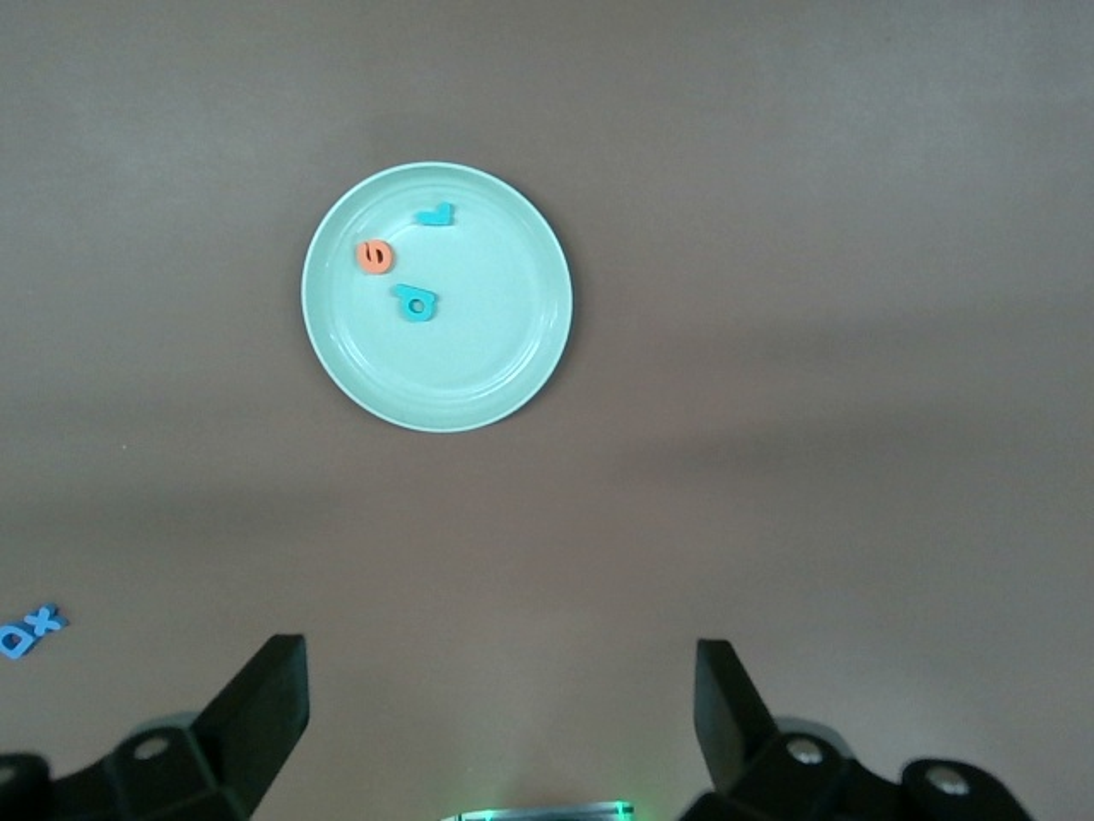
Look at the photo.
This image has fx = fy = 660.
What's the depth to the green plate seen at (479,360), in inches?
It's about 20.6 in away.

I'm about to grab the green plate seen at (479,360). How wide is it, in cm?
About 20.0 cm, judging by the image.

